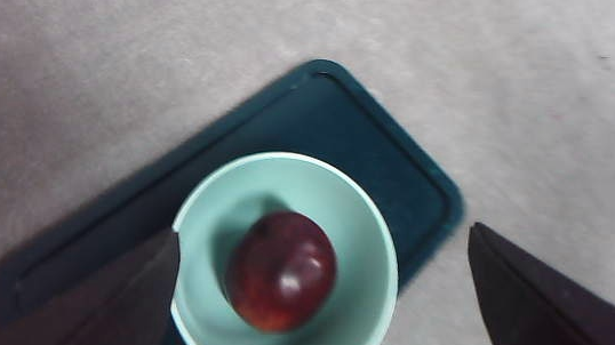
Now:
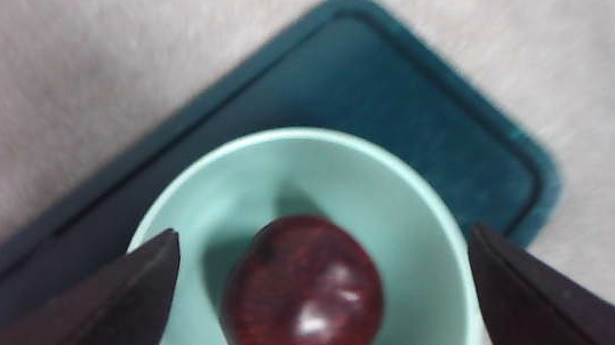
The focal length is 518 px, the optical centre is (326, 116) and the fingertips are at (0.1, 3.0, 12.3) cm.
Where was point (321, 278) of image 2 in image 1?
[298, 249]
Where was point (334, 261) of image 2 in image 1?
[307, 239]
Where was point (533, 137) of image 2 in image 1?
[447, 174]
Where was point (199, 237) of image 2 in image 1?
[210, 225]
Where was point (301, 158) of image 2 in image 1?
[285, 173]
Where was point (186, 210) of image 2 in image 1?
[206, 206]
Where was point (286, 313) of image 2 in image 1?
[275, 269]
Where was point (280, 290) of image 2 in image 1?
[272, 254]
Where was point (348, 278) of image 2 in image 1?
[315, 250]
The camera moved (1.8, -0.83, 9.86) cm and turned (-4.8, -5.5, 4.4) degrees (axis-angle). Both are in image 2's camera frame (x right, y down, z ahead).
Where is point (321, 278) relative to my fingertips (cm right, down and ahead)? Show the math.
Match in image 1: (298, 249)
Lens distortion: small
Corrected for the turn = (298, 249) rotated by (4.8, 5.5, -4.4) degrees = (356, 203)
Shift in y = 203 - 278 = -75 px
Pixels from centre = 203 - 116 = 87 px
Depth = (focal length * move down - pixels from centre * move ahead) / shift = (518 * (-0.83) - 87 * 9.86) / (-75) = (-429.94 - 857.82) / (-75) = -1287.76 / (-75) = 17.2 cm
Right of the camera = (x - centre x) * depth / focal length = (321 - 326) * 17.2 / 518 = -0.2 cm
Down from the camera = (y - centre y) * depth / focal length = (278 - 116) * 17.2 / 518 = 5.4 cm
Offset = (right, down, depth) - fingertips = (-0.2, 5.4, 17.2) - (0.1, 3.0, 12.3) = (-0.3, 2.4, 4.9) cm
If I closed now, would that point be between the fingertips? no
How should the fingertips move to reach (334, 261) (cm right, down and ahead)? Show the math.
Match in image 1: (307, 239)
Lens distortion: small
Corrected for the turn = (307, 239) rotated by (4.8, 5.5, -4.4) degrees = (364, 193)
Shift in y = 193 - 261 = -68 px
Pixels from centre = 193 - 116 = 77 px
Depth = (focal length * move down - pixels from centre * move ahead) / shift = (518 * (-0.83) - 77 * 9.86) / (-68) = (-429.94 - 759.22) / (-68) = -1189.16 / (-68) = 17.5 cm
Right of the camera = (x - centre x) * depth / focal length = (334 - 326) * 17.5 / 518 = 0.3 cm
Down from the camera = (y - centre y) * depth / focal length = (261 - 116) * 17.5 / 518 = 4.9 cm
Offset = (right, down, depth) - fingertips = (0.3, 4.9, 17.5) - (0.1, 3.0, 12.3) = (0.2, 1.9, 5.2) cm
If I closed now, would that point be between the fingertips? no
